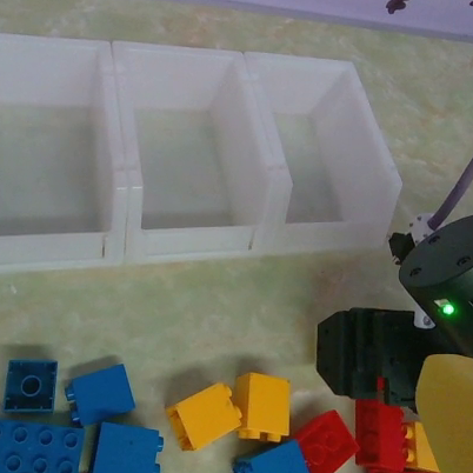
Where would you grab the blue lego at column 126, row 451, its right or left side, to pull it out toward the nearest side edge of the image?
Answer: left
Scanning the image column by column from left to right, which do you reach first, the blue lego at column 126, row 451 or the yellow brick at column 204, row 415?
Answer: the blue lego
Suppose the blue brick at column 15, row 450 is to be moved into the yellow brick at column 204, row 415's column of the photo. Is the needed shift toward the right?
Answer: yes
